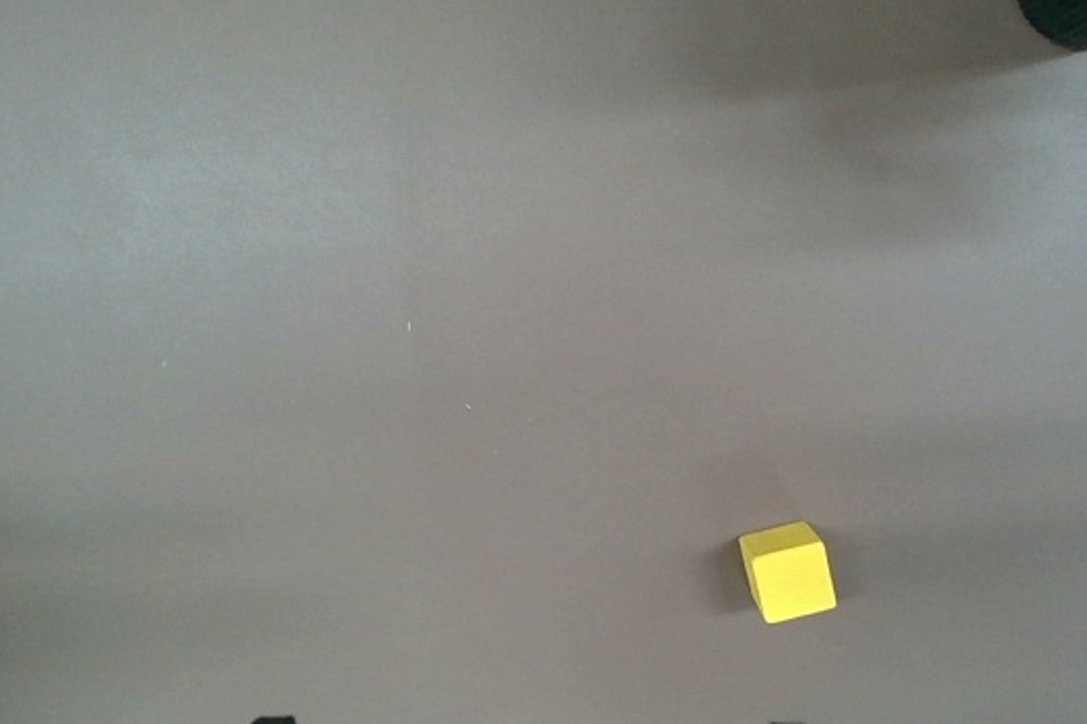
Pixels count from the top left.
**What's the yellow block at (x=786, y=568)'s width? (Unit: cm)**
I'd estimate 5.4 cm.

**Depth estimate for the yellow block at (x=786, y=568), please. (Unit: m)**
I'd estimate 0.532 m.

